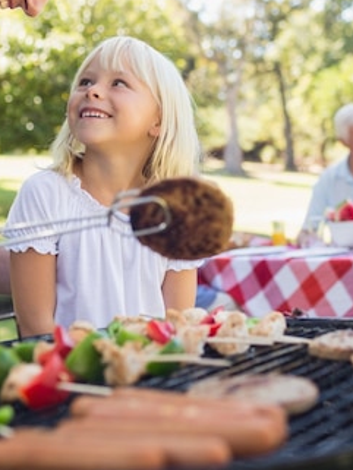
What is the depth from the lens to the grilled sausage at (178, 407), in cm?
138.1
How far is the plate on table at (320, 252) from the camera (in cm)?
510.5
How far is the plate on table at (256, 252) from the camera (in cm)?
534.4
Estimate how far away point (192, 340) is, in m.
1.926
